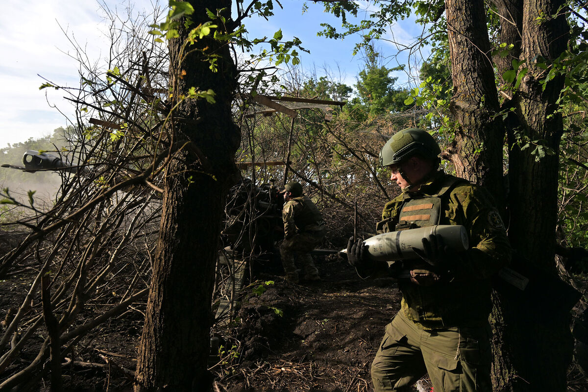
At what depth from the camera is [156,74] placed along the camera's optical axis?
10.5 feet

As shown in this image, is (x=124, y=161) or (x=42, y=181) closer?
(x=124, y=161)

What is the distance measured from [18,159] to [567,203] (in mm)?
56155

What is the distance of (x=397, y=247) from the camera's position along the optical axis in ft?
7.14

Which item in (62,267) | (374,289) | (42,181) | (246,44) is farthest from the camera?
(42,181)

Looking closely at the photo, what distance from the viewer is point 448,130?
3080 mm

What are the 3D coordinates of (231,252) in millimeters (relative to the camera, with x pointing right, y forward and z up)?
(-1137, 6754, -1022)

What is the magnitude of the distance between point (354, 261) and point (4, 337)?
2.30m

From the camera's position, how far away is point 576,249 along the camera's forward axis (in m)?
2.82

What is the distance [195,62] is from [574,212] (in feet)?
14.4

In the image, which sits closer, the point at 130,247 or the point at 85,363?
the point at 85,363

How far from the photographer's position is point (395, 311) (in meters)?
4.91

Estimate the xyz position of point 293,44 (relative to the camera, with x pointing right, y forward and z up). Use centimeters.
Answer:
(0, 219, 88)

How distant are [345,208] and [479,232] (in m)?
6.53

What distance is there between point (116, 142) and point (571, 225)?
509 centimetres

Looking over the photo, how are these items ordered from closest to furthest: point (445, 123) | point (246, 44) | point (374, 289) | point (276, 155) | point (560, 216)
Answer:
point (246, 44), point (445, 123), point (560, 216), point (374, 289), point (276, 155)

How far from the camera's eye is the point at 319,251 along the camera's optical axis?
7656 mm

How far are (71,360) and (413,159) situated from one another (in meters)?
2.88

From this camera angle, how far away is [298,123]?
978cm

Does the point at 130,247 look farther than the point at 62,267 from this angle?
Yes

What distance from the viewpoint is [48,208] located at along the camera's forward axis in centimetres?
532

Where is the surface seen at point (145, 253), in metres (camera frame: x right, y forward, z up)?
(-1.99, 5.03, -0.77)

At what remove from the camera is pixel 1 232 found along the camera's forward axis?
293cm
